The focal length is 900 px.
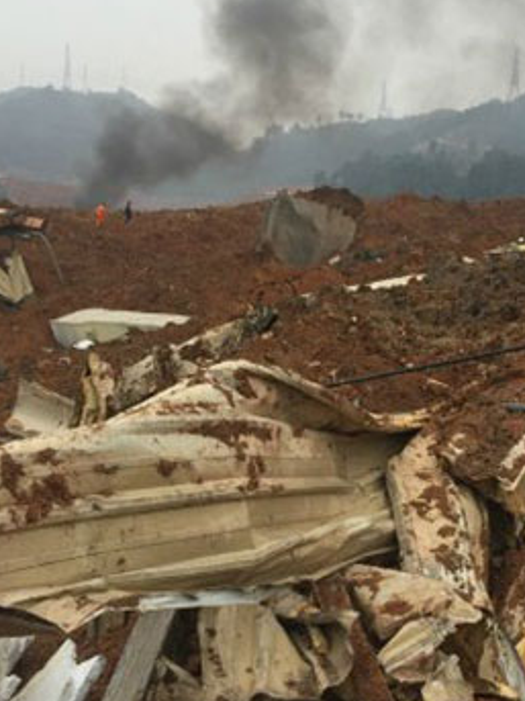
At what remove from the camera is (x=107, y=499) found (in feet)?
8.39

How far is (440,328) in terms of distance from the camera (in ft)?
22.4

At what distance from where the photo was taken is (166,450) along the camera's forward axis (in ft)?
8.97

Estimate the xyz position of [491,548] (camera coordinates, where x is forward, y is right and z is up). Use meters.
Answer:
(3.76, 0.98, -0.85)

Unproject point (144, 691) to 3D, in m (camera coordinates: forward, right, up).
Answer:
(3.40, -0.46, -1.31)

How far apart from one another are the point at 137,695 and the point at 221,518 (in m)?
1.08

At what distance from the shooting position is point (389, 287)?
8.74 metres

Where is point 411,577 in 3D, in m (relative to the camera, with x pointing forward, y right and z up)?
(2.94, 0.50, -0.76)

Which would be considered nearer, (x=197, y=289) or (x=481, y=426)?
(x=481, y=426)

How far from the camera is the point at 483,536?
365 cm

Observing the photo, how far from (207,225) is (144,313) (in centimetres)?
697

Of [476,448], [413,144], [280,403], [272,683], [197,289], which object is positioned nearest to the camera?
[272,683]

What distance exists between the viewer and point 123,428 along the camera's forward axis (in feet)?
8.82

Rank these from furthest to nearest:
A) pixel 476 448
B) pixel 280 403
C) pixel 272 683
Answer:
pixel 476 448
pixel 280 403
pixel 272 683

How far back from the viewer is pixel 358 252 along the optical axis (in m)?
13.7

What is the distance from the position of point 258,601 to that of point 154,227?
1851 cm

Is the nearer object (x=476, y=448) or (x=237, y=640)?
(x=237, y=640)

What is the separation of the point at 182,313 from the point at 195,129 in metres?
22.1

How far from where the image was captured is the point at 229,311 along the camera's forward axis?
1136 cm

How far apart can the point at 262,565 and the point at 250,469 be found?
1.07ft

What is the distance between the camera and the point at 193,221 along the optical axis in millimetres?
20843

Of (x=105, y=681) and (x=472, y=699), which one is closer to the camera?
(x=472, y=699)

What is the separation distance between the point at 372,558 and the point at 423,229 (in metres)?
15.3
